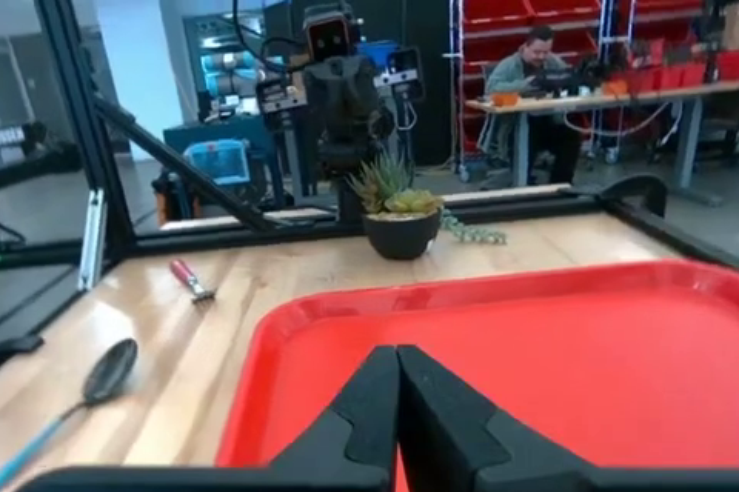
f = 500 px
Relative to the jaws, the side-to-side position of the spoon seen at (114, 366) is 21 centimetres left.
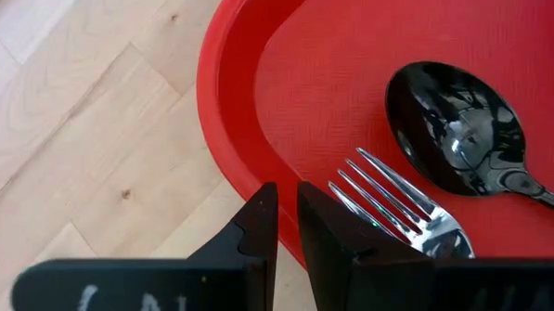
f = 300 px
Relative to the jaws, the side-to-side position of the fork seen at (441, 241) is 6 centimetres right.
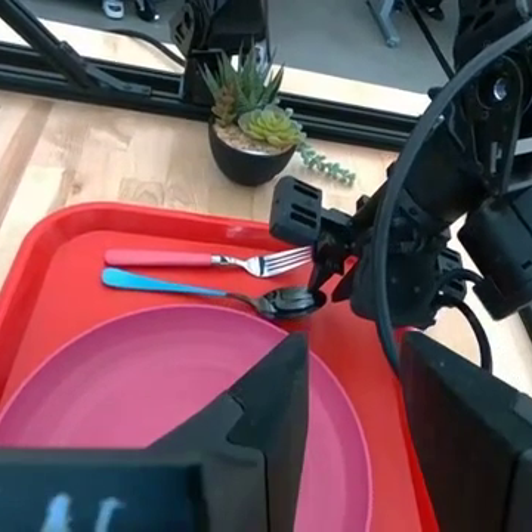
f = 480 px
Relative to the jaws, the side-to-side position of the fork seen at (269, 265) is 5 centimetres left.
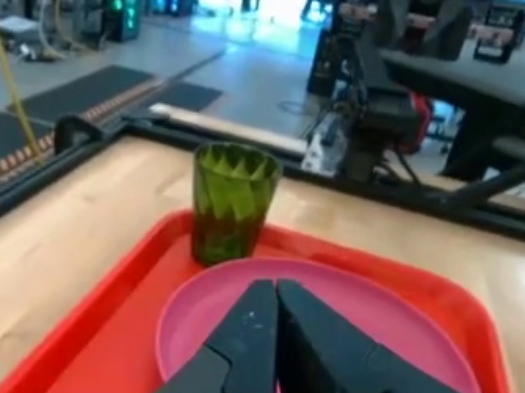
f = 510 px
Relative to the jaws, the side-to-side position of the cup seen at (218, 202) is 2 centimetres left.
